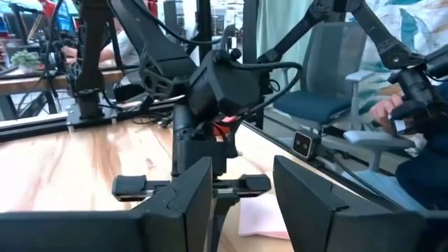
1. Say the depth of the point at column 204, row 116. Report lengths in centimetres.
27.5 centimetres
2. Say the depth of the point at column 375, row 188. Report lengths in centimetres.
36.0 centimetres
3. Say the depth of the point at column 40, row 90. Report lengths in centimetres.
137.6 centimetres
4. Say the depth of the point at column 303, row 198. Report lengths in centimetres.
7.5 centimetres
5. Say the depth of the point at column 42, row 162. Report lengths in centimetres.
46.4 centimetres
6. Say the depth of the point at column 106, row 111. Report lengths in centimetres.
67.5 centimetres
